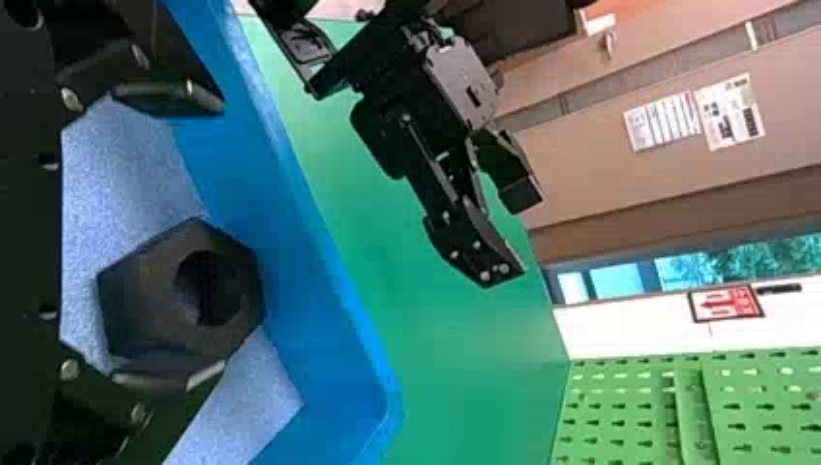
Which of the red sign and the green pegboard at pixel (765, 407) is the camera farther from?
The farther one is the red sign.

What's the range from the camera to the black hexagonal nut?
Estimated at 319 mm.

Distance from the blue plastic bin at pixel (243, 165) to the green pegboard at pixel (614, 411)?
~908 mm

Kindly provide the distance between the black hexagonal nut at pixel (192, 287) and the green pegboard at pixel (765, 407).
It comes to 975 mm.

